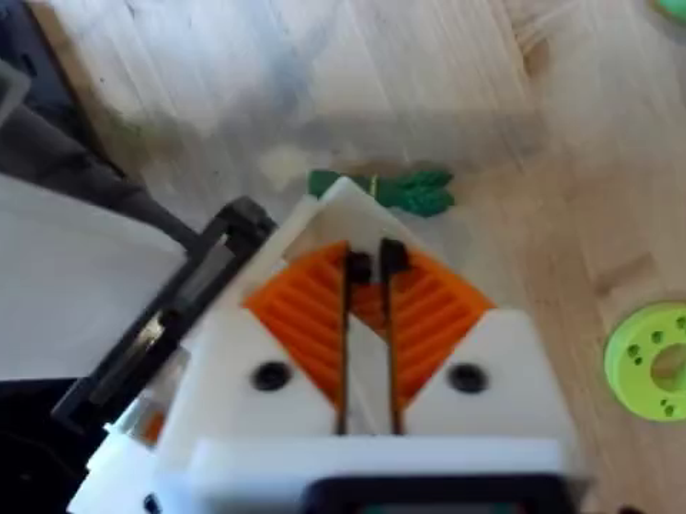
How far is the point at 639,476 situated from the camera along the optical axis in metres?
0.409

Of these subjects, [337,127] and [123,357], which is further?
[337,127]

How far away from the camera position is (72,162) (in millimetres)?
208

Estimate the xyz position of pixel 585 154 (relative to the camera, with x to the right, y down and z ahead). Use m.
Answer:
(0.173, -0.073, 0.367)

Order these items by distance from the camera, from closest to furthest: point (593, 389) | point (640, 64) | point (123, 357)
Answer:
point (123, 357), point (640, 64), point (593, 389)

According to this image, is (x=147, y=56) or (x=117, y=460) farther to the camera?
(x=147, y=56)

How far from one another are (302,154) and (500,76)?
149 millimetres

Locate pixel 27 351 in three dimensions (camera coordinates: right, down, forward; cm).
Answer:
(-9.9, 3.0, 16.7)

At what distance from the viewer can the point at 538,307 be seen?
1.270 ft

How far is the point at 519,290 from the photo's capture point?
0.386 m

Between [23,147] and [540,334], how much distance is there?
0.345m

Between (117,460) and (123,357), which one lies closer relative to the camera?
(123,357)

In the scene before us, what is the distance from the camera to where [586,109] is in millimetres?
362

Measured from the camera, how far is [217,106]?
0.369 m

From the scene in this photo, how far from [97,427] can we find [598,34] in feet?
1.244

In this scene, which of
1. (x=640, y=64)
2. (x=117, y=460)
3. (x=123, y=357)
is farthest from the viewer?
(x=640, y=64)

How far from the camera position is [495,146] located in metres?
0.368

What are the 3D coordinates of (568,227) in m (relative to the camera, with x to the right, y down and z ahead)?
(0.164, -0.021, 0.376)

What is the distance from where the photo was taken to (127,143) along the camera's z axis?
376mm

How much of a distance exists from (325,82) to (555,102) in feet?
0.531

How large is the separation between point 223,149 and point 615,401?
0.351 meters

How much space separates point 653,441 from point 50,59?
1.735 ft

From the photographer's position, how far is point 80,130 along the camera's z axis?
1.233 feet
